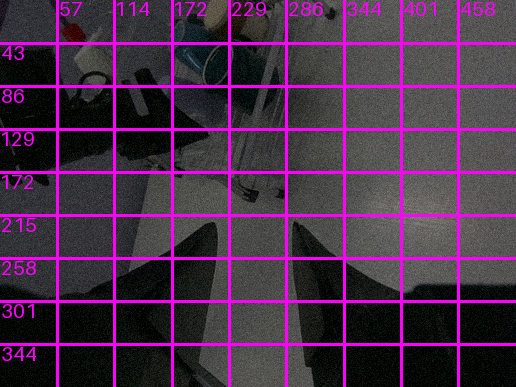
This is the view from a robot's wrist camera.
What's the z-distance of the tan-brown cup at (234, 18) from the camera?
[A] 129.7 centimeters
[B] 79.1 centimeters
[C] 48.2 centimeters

C

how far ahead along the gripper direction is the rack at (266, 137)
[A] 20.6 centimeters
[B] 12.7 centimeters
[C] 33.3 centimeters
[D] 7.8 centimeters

C

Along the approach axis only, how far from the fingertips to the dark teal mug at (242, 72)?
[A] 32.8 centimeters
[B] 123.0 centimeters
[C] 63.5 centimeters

A

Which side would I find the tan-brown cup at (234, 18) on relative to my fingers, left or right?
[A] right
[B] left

B

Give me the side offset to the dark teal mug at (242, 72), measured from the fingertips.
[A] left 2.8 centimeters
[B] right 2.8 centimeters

A

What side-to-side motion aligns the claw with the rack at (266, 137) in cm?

right 0.6 centimeters

